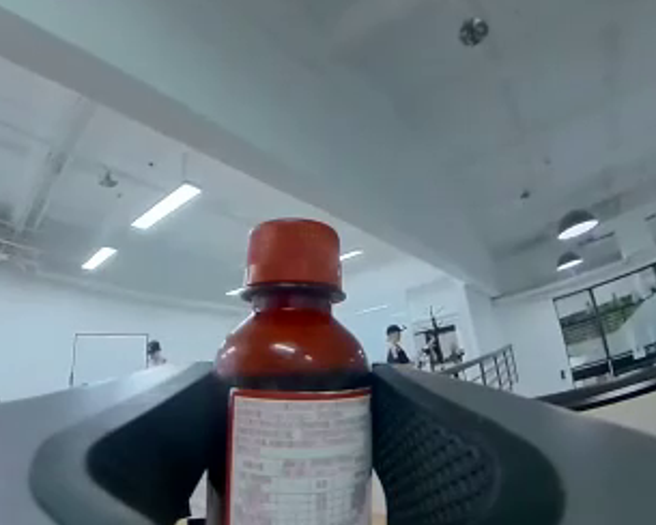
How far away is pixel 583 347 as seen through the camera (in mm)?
6140

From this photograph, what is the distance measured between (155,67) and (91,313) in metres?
6.069

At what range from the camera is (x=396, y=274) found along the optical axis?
6060mm

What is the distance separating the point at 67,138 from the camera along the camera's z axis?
2578 millimetres

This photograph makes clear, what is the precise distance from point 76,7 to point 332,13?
1.950m

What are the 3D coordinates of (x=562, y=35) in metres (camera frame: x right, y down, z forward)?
(2.369, -2.092, 2.347)

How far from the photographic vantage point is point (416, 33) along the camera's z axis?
2328 mm

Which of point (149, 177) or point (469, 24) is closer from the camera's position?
point (469, 24)

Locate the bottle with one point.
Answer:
[289, 414]

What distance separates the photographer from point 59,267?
476.6 cm

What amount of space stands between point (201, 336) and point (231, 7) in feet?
22.678

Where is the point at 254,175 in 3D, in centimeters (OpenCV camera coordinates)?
(-38.3, -45.5, 162.3)

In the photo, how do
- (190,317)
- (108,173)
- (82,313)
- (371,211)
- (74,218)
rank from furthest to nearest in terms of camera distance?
1. (190,317)
2. (82,313)
3. (74,218)
4. (108,173)
5. (371,211)

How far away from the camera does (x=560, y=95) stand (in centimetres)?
311.1

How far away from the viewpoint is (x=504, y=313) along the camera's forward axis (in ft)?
23.246

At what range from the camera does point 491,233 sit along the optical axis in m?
6.499

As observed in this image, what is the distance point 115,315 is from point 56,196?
2.827m

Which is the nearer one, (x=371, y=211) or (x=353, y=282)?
(x=371, y=211)
